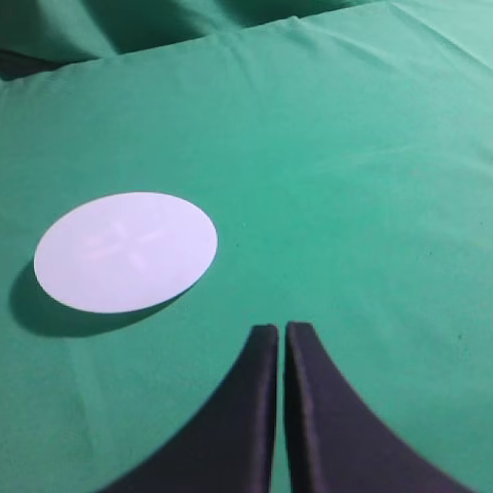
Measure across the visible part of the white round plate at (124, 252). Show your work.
Actual size ≈ 11.9 cm
Opposite edges: (34, 268), (216, 237)
Apparent size = √((216 - 34)² + (268 - 237)²) = 185 px
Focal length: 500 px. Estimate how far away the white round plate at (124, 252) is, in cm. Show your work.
Distance from the camera = focal length · actual size / apparent size = 500 · 11.9 / 185 = 32.2 cm
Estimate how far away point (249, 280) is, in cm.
31.8
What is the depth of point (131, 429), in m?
0.249
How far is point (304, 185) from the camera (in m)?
0.390
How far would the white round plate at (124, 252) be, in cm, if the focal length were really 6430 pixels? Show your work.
Distance from the camera = focal length · actual size / apparent size = 6430 · 11.9 / 185 = 413.6 cm
